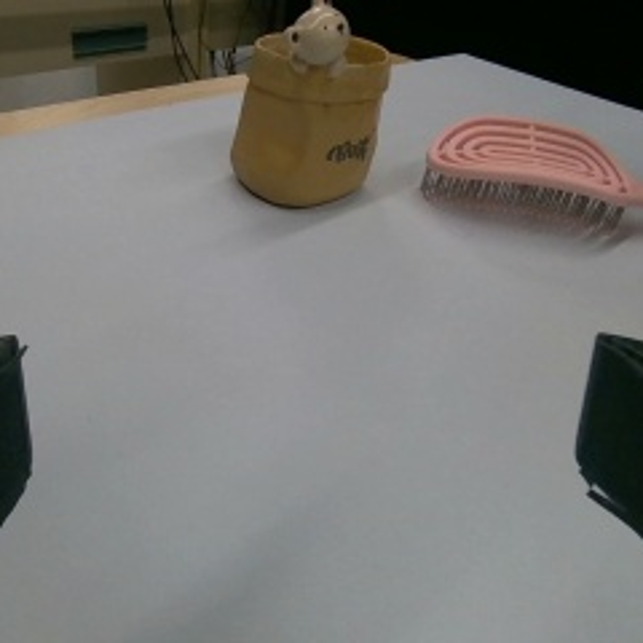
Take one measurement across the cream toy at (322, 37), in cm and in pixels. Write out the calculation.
Physical span ~ 2.9 cm
Endpoints: (285, 31), (346, 41)
Apparent span = sqrt((346 - 285)**2 + (41 - 31)**2) = 62 px
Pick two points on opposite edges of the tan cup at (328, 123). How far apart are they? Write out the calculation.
Physical span ~ 7.6 cm
Endpoints: (242, 106), (376, 133)
Apparent span = sqrt((376 - 242)**2 + (133 - 106)**2) = 137 px
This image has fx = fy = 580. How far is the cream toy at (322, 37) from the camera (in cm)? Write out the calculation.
Distance = focal length * physical span / apparent span = 580 * 2.9 / 62 = 27.1 cm
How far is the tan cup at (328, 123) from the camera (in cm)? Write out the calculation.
Distance = focal length * physical span / apparent span = 580 * 7.6 / 137 = 32.2 cm
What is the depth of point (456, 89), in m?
0.547
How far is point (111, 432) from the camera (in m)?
0.195
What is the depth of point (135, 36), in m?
1.503
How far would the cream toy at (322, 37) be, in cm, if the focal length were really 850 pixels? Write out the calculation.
Distance = focal length * physical span / apparent span = 850 * 2.9 / 62 = 39.8 cm
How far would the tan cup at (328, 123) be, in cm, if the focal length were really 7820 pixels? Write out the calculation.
Distance = focal length * physical span / apparent span = 7820 * 7.6 / 137 = 433.8 cm
